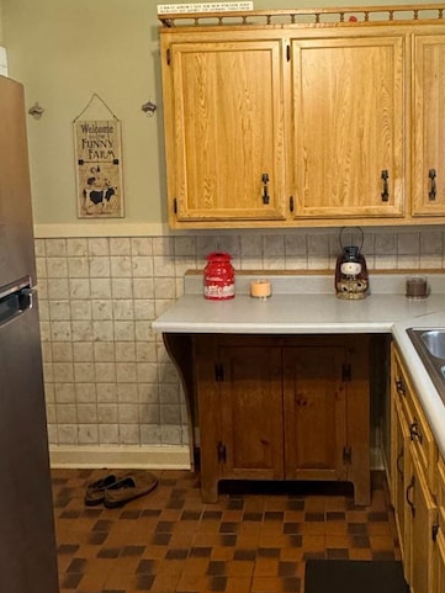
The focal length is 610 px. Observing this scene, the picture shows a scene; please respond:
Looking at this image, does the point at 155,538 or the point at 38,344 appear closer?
the point at 38,344

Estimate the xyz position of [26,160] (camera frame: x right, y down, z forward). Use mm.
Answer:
(-494, -348, 1574)

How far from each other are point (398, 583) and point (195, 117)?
6.58 feet

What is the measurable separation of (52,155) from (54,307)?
773 millimetres

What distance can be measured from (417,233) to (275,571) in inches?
63.9

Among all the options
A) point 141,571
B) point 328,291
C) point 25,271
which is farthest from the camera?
point 328,291

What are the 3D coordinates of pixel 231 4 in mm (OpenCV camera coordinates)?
(40, -1360, 2729)

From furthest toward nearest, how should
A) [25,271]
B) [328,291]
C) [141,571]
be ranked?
[328,291] > [141,571] > [25,271]

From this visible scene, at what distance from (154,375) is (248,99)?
4.86 ft

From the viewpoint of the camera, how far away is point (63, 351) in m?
3.27

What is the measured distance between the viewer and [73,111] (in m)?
3.02

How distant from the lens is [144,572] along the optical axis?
2.46m

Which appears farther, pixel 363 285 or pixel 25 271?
pixel 363 285

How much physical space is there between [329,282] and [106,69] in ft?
4.97

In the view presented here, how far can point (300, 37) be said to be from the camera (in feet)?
8.18

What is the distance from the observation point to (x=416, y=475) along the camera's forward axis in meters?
1.79

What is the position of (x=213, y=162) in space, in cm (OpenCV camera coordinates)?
(-4, -60, 266)

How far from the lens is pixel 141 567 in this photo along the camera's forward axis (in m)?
2.49

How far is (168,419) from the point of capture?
3240 millimetres

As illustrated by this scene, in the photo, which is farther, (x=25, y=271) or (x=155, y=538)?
(x=155, y=538)

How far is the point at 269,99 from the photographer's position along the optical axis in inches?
101

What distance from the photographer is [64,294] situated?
10.5ft

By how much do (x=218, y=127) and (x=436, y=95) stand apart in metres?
0.95
